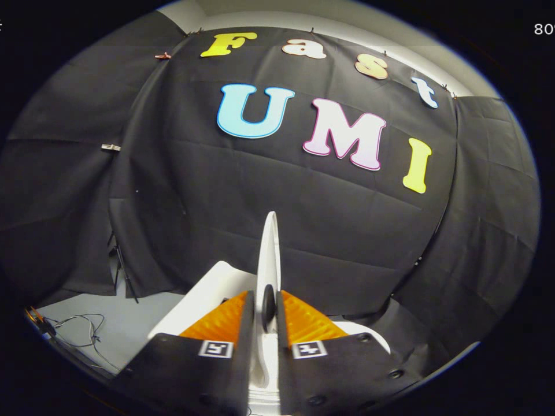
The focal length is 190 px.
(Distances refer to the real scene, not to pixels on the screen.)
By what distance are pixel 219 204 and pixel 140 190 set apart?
1.672 feet

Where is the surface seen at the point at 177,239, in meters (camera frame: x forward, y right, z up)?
(0.899, -0.542, -0.196)

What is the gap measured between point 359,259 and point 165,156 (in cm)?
119.4

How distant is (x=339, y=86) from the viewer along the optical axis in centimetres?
70.6

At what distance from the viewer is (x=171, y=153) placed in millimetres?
807

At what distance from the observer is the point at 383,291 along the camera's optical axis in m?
0.931

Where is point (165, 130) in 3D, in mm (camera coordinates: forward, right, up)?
(784, -601, 489)

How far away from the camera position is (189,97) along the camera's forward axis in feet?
2.447

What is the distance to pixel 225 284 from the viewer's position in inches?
18.00

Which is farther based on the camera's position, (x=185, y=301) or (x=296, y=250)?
(x=296, y=250)

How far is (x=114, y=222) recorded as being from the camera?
73.0 cm

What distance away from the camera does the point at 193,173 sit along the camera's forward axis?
0.825 meters

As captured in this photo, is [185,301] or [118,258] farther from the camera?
[118,258]

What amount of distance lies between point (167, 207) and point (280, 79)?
972mm

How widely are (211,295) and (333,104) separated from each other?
0.986 meters

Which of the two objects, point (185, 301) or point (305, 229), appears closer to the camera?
point (185, 301)

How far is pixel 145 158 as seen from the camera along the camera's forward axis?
81.2 centimetres

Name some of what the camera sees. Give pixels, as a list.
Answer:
- raised toilet lid (269, 254)
